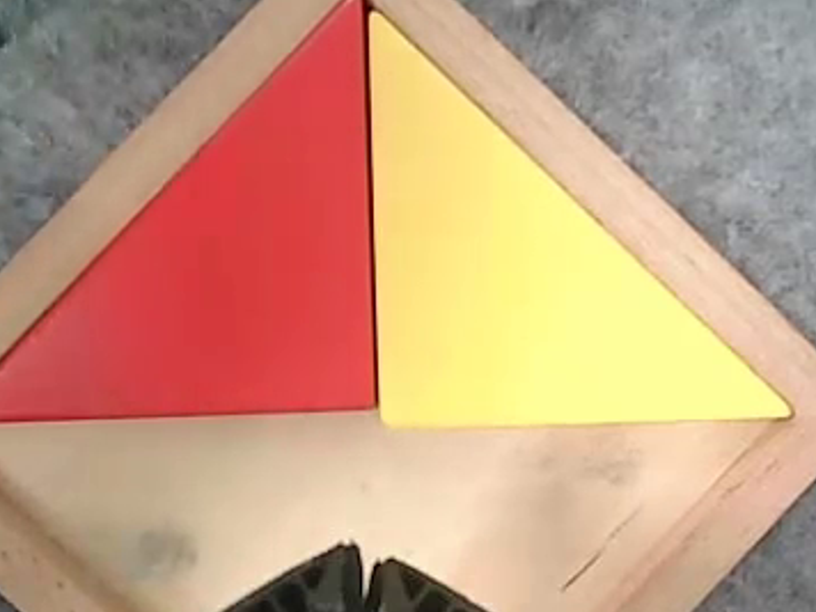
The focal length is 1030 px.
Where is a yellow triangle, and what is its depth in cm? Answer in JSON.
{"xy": [523, 317], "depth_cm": 17.2}
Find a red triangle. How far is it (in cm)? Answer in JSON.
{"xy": [228, 303], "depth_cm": 17.0}
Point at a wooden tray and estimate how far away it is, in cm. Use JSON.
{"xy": [127, 528], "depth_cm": 17.6}
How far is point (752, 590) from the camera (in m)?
0.183
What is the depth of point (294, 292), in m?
0.170
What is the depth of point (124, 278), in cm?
16.9
